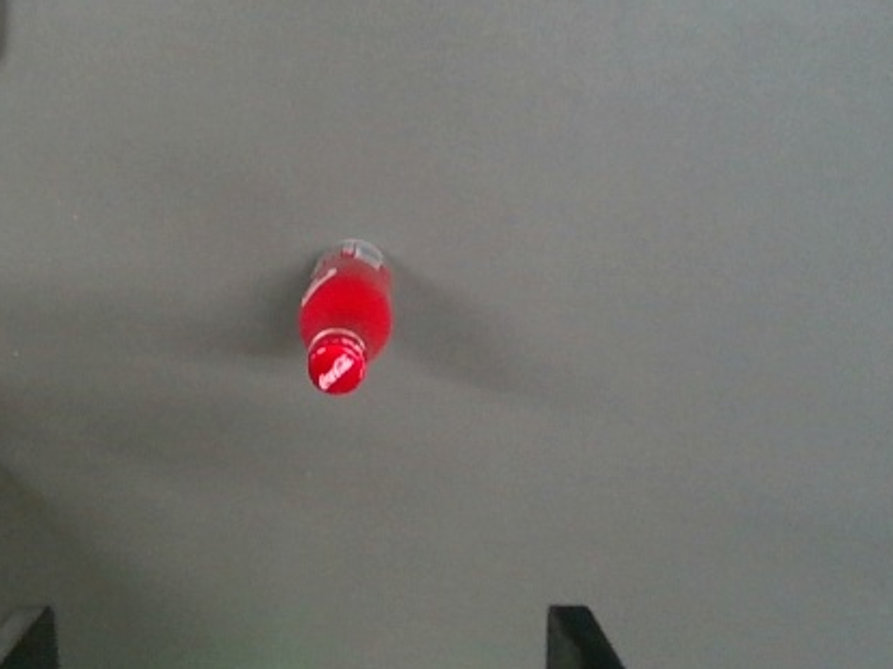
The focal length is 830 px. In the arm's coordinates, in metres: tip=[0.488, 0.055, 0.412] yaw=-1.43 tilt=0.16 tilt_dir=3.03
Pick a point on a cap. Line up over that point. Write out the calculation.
Cap: pixel (337, 359)
Going straight down, the gripper lands at: (353, 262)
Gap right in the picture ≈ -0.004 m
Gap up in the picture ≈ -0.024 m
Picture right, in the arm's axes = (cos(yaw), sin(yaw)) = (cos(-1.43), sin(-1.43)) = (0.140, -0.990)
Picture up, in the arm's axes = (-sin(yaw), cos(yaw)) = (0.990, 0.140)
Move = gap right × picture right + gap up × picture up = -0.004 × (0.140, -0.990) + (-0.024) × (0.990, 0.140) = (-0.024, 0.001) m
Target = tip + move = (0.488, 0.055) + (-0.024, 0.001) = (0.464, 0.056) m
Distance to move = √((-0.024)² + 0.001²) = 0.024 m
Lined up to begin with (within 0.02 m)? 0.024 ≥ 0.02, so no
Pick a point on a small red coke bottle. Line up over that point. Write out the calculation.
Small red coke bottle: pixel (346, 305)
Going straight down, the gripper lands at: (353, 262)
Gap right in the picture ≈ -0.001 m
Gap up in the picture ≈ -0.010 m
Picture right, in the arm's axes = (cos(yaw), sin(yaw)) = (cos(-1.43), sin(-1.43)) = (0.140, -0.990)
Picture up, in the arm's axes = (-sin(yaw), cos(yaw)) = (0.990, 0.140)
Move = gap right × picture right + gap up × picture up = -0.001 × (0.140, -0.990) + (-0.010) × (0.990, 0.140) = (-0.010, 0.000) m
Target = tip + move = (0.488, 0.055) + (-0.010, 0.000) = (0.478, 0.055) m
Distance to move = √((-0.010)² + 0.000²) = 0.010 m
Lined up to begin with (within 0.02 m)? 0.010 < 0.02, so yes
